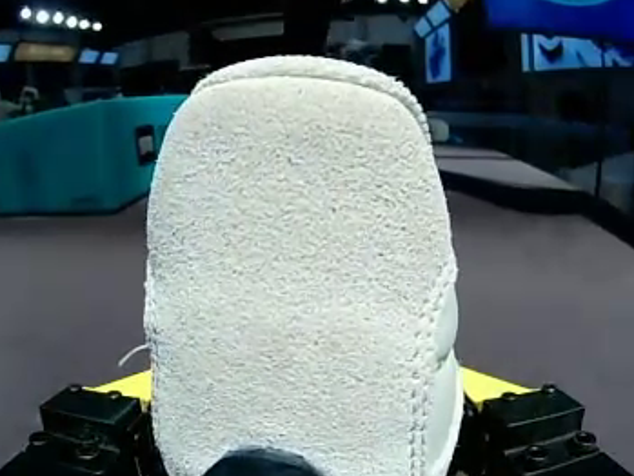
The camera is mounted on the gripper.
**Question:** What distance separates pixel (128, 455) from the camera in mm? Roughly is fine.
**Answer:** 64 mm

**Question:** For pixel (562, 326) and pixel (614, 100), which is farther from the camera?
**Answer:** Pixel (614, 100)

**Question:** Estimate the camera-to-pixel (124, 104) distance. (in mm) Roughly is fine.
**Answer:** 428 mm

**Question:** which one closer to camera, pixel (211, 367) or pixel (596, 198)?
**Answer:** Pixel (211, 367)

